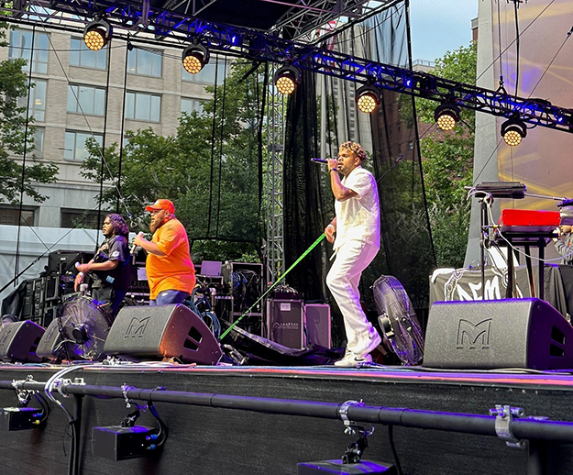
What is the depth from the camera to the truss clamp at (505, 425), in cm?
176.5
